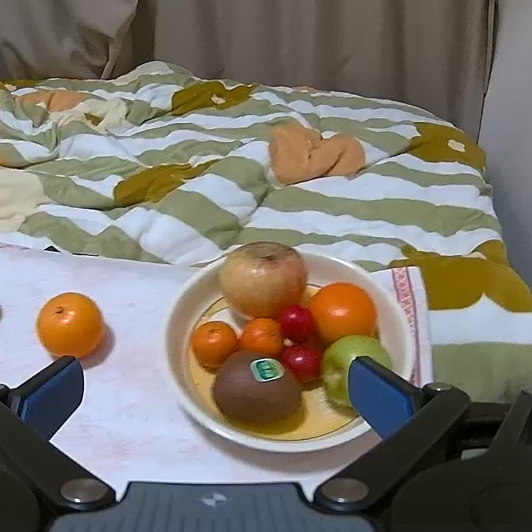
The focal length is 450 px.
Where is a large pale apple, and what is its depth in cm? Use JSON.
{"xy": [264, 275], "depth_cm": 34.3}
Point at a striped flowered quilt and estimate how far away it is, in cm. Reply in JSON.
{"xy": [145, 191], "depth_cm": 85.8}
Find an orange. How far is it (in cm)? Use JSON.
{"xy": [343, 310], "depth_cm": 33.4}
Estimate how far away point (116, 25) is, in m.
1.23
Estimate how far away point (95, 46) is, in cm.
136.6
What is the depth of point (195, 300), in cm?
38.5
